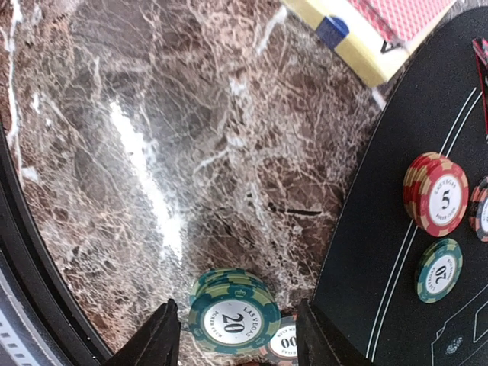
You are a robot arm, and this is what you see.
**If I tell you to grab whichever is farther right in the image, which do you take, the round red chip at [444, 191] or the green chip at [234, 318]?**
the round red chip

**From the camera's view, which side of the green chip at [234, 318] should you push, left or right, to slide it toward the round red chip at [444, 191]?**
left

